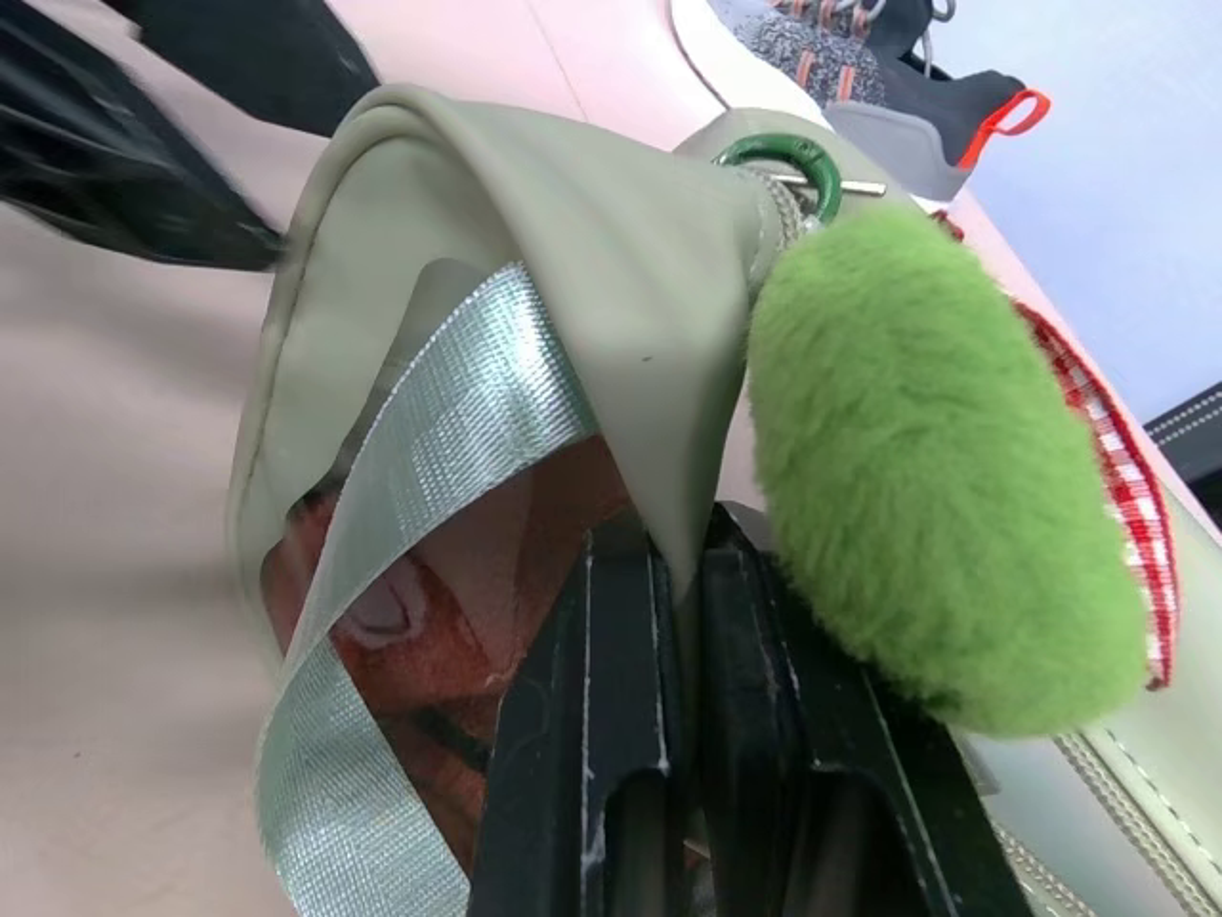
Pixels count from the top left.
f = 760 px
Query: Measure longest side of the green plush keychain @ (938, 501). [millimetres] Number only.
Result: 48
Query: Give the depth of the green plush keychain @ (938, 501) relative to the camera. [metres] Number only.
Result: 0.056
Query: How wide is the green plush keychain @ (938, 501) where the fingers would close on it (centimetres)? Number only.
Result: 2.7
